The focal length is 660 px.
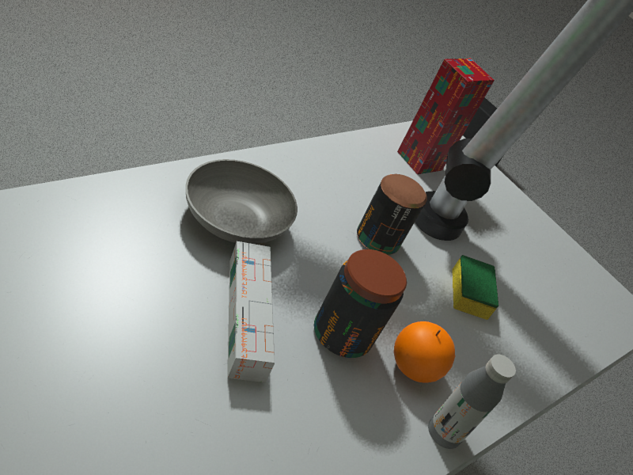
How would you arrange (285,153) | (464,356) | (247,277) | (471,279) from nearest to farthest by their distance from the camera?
(247,277), (464,356), (471,279), (285,153)

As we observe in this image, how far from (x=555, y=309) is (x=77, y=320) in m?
0.733

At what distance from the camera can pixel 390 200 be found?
965 millimetres

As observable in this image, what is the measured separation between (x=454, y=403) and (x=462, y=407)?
0.042 feet

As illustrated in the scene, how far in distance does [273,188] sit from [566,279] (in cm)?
53.4

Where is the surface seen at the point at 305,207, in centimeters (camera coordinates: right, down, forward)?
(-1.8, -4.9, 105.7)

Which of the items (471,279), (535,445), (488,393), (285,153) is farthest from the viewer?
(535,445)

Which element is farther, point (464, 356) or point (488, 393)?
point (464, 356)

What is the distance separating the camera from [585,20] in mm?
863

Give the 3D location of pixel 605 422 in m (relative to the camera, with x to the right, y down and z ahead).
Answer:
(0.843, 0.539, 1.935)

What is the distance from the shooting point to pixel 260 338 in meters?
0.791

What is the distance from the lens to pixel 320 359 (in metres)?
0.852

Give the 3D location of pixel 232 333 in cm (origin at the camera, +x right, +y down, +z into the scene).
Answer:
(-10.2, 11.7, 80.7)

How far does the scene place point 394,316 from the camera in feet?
3.114

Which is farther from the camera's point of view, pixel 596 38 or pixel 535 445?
pixel 535 445

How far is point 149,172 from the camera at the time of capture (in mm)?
998

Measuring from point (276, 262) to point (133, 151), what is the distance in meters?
1.307

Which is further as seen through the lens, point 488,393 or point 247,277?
point 247,277

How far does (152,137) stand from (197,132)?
166 millimetres

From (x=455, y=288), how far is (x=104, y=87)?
1.696 m

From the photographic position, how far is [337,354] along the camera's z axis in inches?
33.74

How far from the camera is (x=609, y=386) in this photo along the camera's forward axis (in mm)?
2048

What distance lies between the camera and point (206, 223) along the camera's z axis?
35.42 inches
